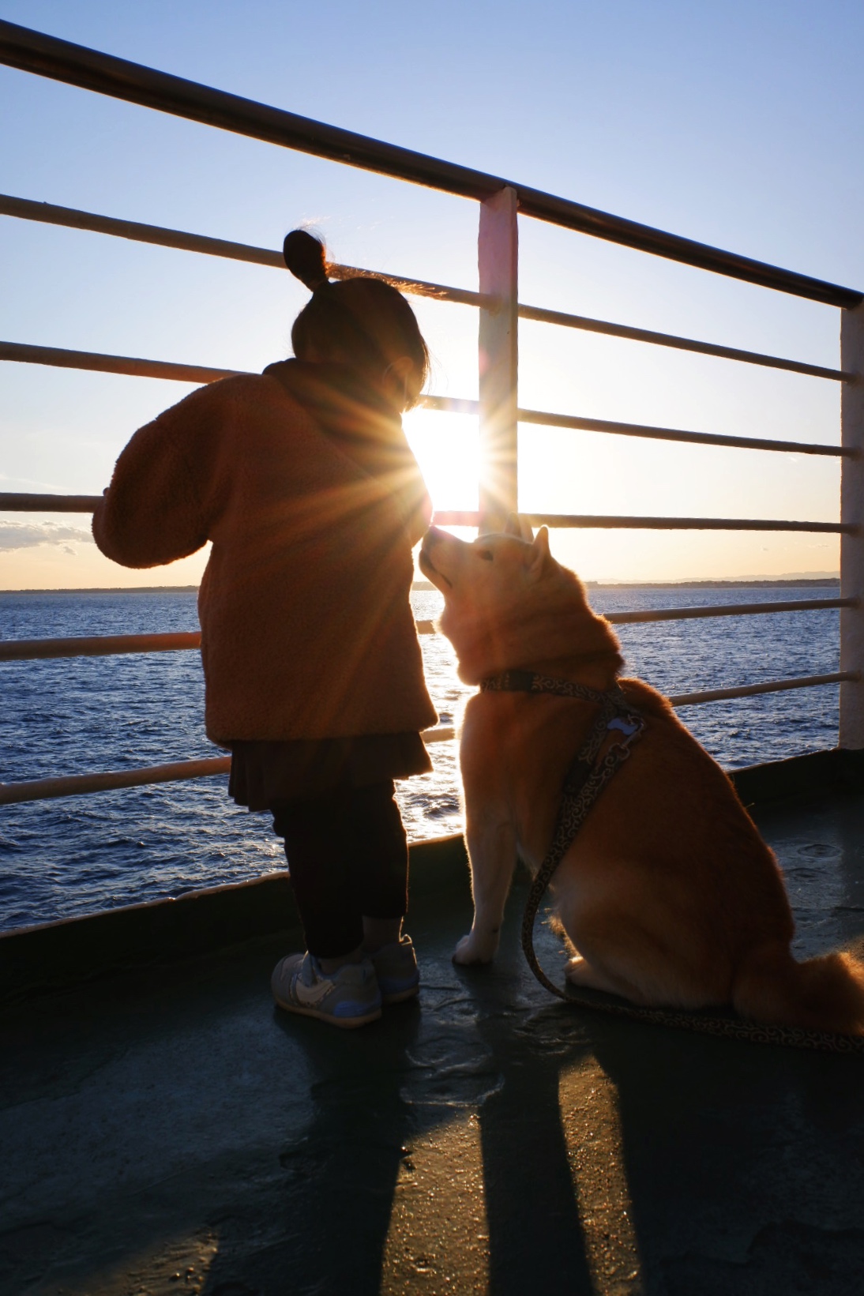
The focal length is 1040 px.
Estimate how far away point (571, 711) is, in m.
1.261
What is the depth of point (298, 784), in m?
1.108
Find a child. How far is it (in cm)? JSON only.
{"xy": [307, 612], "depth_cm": 111.8}
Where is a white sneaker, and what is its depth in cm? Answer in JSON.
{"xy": [327, 990], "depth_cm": 113.5}
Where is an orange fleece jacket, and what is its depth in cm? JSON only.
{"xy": [280, 561], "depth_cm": 110.6}
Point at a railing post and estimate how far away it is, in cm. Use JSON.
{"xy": [497, 358], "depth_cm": 156.2}
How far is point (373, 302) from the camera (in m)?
1.186
